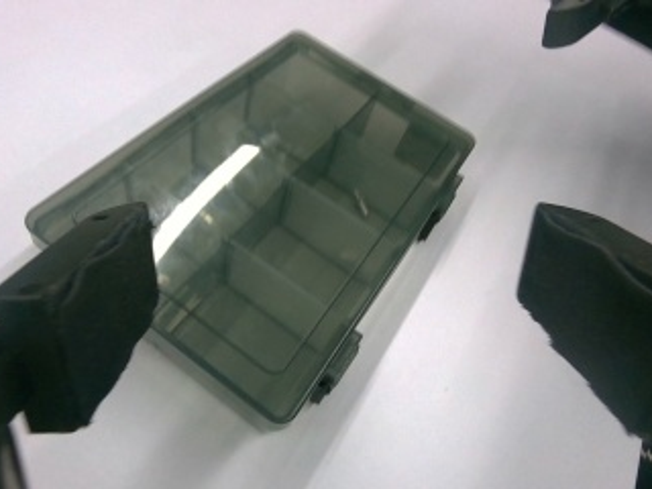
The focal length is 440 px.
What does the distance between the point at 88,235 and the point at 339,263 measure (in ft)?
0.569

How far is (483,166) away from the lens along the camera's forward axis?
0.327 m

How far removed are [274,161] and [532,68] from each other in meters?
0.314

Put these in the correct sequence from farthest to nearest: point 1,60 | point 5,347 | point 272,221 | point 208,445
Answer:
1. point 1,60
2. point 272,221
3. point 208,445
4. point 5,347

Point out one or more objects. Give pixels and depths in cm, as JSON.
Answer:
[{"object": "box", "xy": [263, 235], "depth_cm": 24.0}]

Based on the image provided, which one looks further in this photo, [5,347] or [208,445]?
[208,445]

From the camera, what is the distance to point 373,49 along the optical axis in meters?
0.373

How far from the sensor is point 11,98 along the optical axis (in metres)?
0.257

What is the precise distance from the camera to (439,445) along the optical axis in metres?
0.211

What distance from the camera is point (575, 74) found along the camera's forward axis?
427 mm

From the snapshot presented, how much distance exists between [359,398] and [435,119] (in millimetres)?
170

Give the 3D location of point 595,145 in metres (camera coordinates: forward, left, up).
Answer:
(0.375, -0.224, 0.082)

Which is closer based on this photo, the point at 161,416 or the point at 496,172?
the point at 161,416

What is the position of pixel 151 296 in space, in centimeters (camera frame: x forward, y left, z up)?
(9.2, 3.7, -1.1)

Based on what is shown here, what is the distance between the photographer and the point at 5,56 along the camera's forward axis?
0.894 feet

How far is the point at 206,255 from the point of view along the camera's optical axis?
18.9 cm

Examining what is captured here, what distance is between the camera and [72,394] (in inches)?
2.60

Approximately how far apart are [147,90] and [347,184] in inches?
5.78
